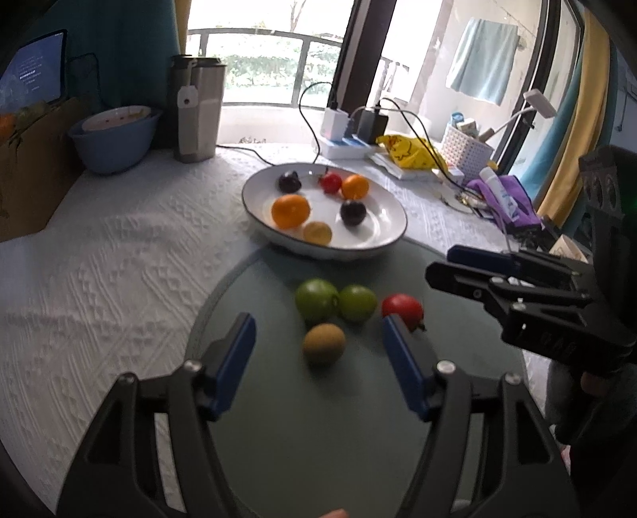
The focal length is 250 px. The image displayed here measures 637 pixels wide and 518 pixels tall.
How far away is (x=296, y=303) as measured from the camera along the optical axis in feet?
0.539

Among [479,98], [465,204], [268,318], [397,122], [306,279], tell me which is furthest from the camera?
[397,122]

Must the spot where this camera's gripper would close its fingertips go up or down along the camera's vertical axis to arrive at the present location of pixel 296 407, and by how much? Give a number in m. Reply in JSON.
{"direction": "down", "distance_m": 0.058}

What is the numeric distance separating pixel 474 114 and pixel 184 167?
1876 mm

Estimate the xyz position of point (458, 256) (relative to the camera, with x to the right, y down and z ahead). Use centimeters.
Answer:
(10.8, 0.0, 16.3)

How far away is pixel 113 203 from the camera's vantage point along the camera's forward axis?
21.7 centimetres

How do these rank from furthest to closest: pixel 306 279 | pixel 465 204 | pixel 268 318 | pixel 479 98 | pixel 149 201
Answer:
1. pixel 479 98
2. pixel 465 204
3. pixel 149 201
4. pixel 306 279
5. pixel 268 318

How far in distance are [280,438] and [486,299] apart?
14.1 cm

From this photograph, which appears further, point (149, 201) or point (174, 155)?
point (174, 155)

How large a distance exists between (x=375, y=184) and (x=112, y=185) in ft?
1.200

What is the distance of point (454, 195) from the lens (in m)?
0.413

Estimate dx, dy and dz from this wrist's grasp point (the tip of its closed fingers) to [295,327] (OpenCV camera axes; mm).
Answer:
(-15, 16, 39)

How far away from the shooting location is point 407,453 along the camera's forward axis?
11.2cm

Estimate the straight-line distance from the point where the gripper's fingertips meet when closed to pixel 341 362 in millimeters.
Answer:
49

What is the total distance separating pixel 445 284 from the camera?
0.137 meters

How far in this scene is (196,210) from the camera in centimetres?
24.1

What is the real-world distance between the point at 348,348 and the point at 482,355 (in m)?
0.135

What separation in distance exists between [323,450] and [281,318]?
3.83 inches

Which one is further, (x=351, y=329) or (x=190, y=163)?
(x=190, y=163)

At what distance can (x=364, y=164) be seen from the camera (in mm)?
419

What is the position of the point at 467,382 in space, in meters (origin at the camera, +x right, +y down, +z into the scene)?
(0.051, 0.042, 0.062)

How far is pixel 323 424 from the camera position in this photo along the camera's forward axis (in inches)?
4.86

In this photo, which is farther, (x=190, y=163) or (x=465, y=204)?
(x=465, y=204)

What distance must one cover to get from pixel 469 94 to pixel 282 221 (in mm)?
1752

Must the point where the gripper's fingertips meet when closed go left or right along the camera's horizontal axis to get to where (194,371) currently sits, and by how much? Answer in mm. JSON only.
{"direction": "left", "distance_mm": 42}

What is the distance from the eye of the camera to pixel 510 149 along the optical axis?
72.3 centimetres

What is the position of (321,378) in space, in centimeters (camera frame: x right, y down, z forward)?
(0.3, 7.9, 14.6)
